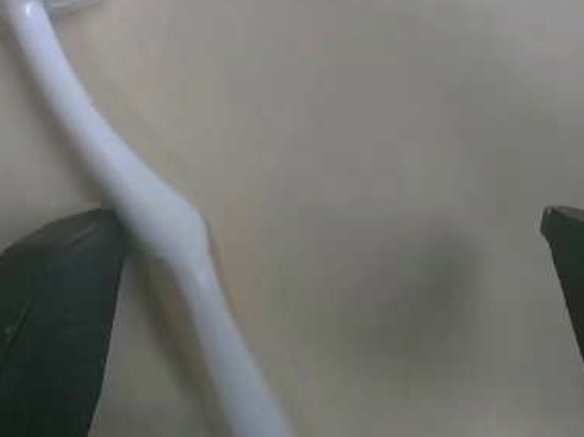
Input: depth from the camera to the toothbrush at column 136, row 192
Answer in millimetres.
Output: About 93 mm
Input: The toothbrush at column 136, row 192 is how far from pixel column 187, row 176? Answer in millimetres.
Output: About 9 mm
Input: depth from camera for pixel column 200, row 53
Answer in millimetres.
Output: About 101 mm
